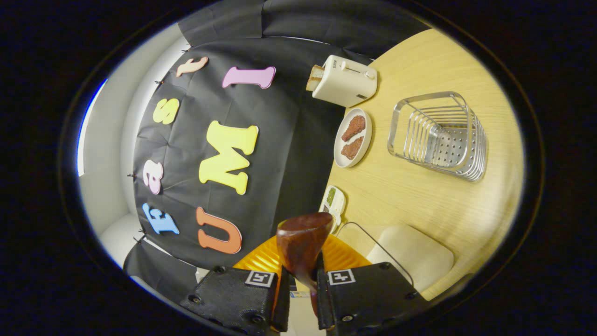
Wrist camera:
Judging by depth only, is the pale wood-grain worktop seen at (419, 205) nearer to the viewer than the spot at (267, 123)? Yes or no? Yes
What distance is the wooden spoon seen at (301, 245) from the camera at? Approx. 7.0 centimetres
Compute the depth of the cream toaster seen at (344, 80) in camera coordinates. Approx. 30.9 centimetres
Estimate how far from the lens the spot at (244, 89) is. Approx. 62.4 centimetres
Figure out whether the spot at (197, 157) or the spot at (387, 209) is nearer the camera. The spot at (387, 209)
I'd like the distance from the camera to the spot at (325, 109). Approx. 64.5 centimetres
